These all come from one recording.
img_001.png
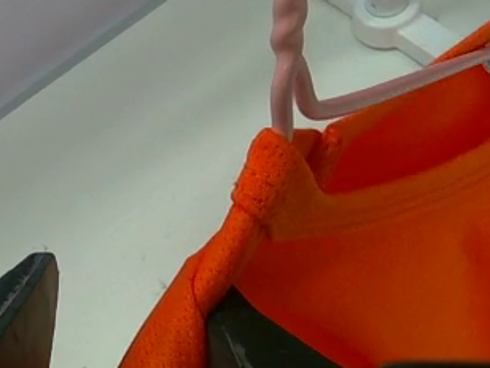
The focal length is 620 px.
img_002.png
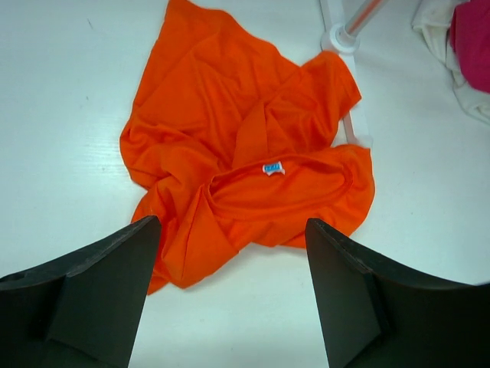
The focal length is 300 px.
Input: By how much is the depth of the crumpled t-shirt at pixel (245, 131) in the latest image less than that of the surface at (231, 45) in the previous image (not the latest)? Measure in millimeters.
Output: 208mm
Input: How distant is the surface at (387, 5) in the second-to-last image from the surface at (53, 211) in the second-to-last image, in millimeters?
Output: around 356mm
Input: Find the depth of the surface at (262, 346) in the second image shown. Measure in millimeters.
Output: around 411mm
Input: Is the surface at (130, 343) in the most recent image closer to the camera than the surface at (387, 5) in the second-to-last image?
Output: yes
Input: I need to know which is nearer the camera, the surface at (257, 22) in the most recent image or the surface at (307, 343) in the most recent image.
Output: the surface at (307, 343) in the most recent image
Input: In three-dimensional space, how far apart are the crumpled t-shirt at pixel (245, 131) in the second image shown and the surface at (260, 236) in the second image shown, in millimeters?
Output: around 148mm
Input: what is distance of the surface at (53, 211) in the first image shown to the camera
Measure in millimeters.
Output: around 592mm
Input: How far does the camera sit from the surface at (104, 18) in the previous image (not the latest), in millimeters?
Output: around 682mm
